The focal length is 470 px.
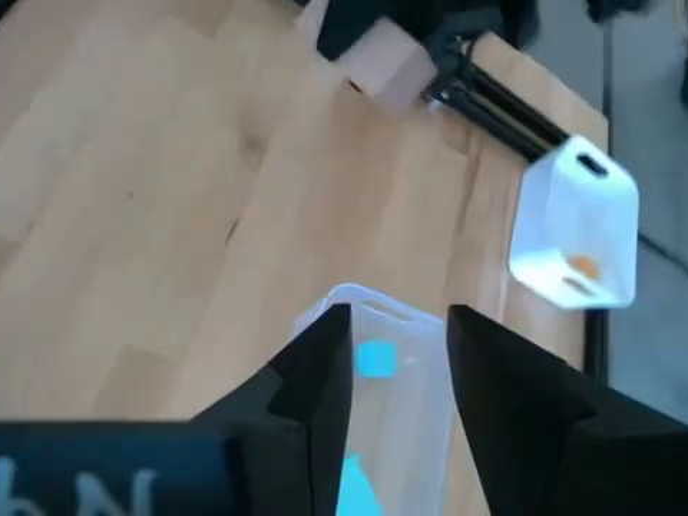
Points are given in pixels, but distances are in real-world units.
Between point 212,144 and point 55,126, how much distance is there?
5.08 inches

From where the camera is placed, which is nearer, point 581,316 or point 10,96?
point 10,96

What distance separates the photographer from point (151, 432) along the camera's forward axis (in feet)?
0.116

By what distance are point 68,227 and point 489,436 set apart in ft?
1.240

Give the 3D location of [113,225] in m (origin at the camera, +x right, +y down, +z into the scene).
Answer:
(-0.189, -0.027, 0.381)

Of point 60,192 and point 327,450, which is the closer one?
point 327,450

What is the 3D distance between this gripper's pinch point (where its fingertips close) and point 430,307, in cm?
41.4

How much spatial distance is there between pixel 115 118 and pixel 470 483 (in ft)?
1.618

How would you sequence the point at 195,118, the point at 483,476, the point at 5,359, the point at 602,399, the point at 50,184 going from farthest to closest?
the point at 195,118 → the point at 50,184 → the point at 5,359 → the point at 483,476 → the point at 602,399

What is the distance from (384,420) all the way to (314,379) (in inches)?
15.95

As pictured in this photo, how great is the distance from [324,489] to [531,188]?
0.609 m

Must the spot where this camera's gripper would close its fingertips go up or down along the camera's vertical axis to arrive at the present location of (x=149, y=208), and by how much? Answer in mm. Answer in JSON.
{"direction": "up", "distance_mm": 60}

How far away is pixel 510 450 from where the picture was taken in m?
0.073

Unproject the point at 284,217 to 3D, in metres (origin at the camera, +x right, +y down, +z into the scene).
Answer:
(-0.058, -0.040, 0.457)

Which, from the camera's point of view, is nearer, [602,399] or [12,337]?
[602,399]

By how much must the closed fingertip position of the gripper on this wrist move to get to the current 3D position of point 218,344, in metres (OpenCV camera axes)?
(-0.118, 0.056, 0.286)

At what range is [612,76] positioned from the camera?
8.859 ft

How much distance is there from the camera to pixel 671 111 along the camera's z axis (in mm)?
2954

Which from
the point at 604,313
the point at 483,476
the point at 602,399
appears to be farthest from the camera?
the point at 604,313

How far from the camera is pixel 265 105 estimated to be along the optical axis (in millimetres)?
482

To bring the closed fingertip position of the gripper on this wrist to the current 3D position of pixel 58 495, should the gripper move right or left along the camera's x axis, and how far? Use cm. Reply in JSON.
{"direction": "left", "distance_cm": 3.4}

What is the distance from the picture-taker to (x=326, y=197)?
487 millimetres

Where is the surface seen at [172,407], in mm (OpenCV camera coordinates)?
(-135, 118, 366)

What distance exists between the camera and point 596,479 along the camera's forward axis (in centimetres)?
5.2

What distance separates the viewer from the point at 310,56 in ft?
1.732

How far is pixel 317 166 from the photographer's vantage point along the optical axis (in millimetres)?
491

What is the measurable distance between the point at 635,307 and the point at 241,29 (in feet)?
7.605
